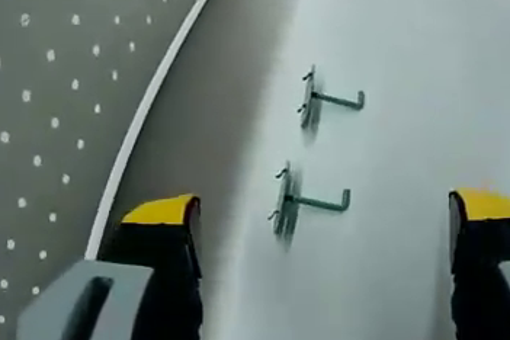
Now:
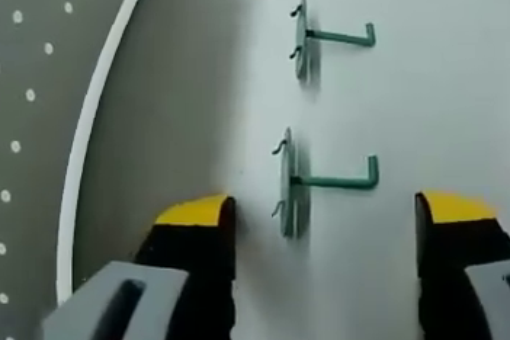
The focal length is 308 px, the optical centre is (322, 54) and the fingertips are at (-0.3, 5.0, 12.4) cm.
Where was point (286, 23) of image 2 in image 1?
[298, 85]
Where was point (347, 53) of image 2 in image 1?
[342, 113]
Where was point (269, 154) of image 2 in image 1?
[273, 178]
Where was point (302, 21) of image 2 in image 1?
[310, 85]
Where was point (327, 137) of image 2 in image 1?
[317, 172]
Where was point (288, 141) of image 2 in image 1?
[287, 170]
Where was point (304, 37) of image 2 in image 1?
[310, 97]
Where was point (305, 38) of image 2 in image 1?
[311, 98]
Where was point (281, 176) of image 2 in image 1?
[279, 194]
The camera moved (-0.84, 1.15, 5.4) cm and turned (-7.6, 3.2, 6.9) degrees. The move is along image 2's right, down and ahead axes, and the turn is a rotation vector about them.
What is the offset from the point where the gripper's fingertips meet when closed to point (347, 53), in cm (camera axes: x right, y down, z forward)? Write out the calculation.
Match in image 1: (342, 113)
Lens distortion: small
Without the rotation = (342, 113) rotated by (7.6, -3.2, -6.9) degrees = (329, 70)
Shift in x = 329 − 347 = -18 px
Pixels from centre = 329 − 322 = 7 px
Depth = (focal length × move right − pixels from centre × move ahead) ÷ shift = (308 × (-0.84) − 7 × 5.4) ÷ (-18) = (-258.72 − 37.8) ÷ (-18) = -296.52 ÷ (-18) = 16.5 cm
Right of the camera = (x − centre x) × depth ÷ focal length = (347 − 322) × 16.5 ÷ 308 = 1.3 cm
Down from the camera = (y − centre y) × depth ÷ focal length = (53 − 54) × 16.5 ÷ 308 = -0.1 cm
Offset = (right, down, depth) − fingertips = (1.3, -0.1, 16.5) − (-0.3, 5.0, 12.4) = (1.6, -5.1, 4.1) cm
Between the fingers? no
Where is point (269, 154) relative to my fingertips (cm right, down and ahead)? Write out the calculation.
Match in image 1: (273, 178)
Lens distortion: too large to triangulate
Estimated depth ≈ 13.4 cm
Right of the camera ≈ -2.4 cm
Down from the camera ≈ 4.6 cm
Offset = (right, down, depth) − fingertips = (-2.4, 4.6, 13.4) − (-0.3, 5.0, 12.4) = (-2.1, -0.4, 1.0) cm
Between the fingers? maybe
